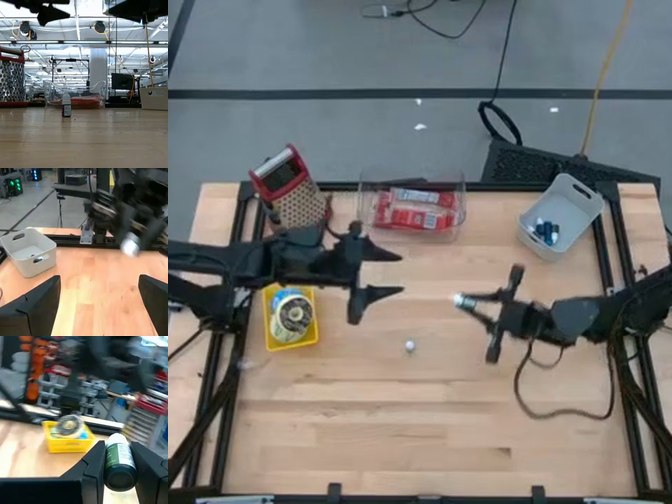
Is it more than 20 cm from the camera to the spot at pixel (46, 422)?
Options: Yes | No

Yes

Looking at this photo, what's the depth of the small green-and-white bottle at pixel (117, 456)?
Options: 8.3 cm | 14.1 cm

8.3 cm

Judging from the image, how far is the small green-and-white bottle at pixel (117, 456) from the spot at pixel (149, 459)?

1.8 cm

